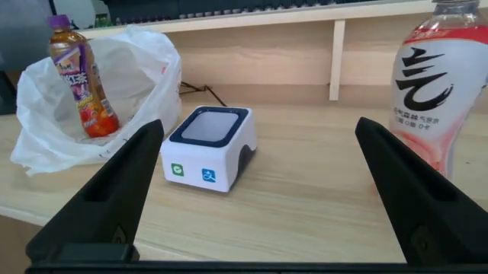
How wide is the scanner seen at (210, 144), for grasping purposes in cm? Approximately 11.9 centimetres.
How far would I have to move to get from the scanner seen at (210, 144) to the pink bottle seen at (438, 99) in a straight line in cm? Approximately 22.4 centimetres.
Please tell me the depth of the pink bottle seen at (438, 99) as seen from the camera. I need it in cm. Approximately 19.8 centimetres.
